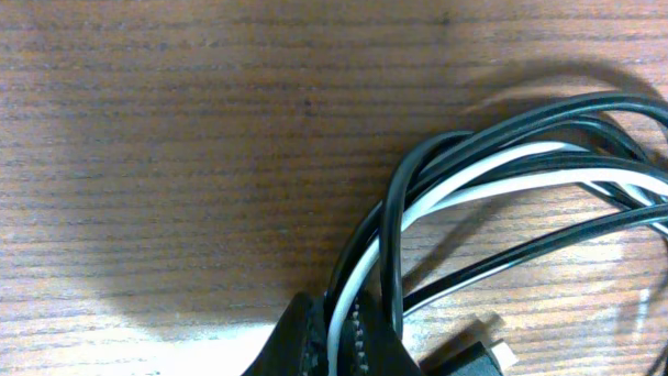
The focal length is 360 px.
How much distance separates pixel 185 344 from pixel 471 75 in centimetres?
10.0

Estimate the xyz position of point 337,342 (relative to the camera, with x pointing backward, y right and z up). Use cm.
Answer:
(-8.5, 0.1, -3.7)

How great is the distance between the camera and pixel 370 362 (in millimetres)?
61

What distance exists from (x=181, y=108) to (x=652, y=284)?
0.142 metres

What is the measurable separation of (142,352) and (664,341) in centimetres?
15.8

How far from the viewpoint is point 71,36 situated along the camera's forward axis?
0.074 metres

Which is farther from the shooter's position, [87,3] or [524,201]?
[524,201]

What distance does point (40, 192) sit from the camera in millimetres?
81

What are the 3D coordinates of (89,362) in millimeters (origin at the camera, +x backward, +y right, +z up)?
(-92, -64, -45)

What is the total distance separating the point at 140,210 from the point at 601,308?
133 mm

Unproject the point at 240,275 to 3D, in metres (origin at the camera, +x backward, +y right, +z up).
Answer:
(-0.091, -0.024, -0.022)

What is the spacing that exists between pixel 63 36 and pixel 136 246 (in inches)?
1.90

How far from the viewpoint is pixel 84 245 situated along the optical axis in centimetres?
8.5

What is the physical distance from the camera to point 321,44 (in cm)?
8.0

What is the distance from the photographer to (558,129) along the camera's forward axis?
3.54 inches

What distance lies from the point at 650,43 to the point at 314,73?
86mm

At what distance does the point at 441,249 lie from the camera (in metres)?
0.096

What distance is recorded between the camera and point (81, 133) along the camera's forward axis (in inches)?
3.11

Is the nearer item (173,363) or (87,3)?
(87,3)

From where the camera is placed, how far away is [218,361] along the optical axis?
97mm
